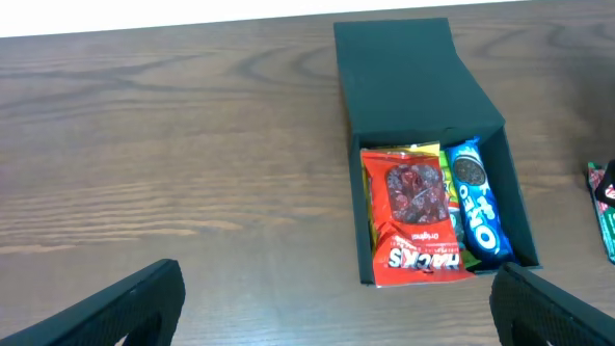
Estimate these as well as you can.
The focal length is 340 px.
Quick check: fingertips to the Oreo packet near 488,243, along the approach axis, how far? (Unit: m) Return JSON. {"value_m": 0.26}
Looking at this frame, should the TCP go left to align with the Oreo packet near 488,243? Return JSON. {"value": false}
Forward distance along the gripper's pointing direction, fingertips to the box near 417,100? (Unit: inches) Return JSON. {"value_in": 15}
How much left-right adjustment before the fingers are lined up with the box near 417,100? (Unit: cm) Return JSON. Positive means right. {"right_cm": 11}
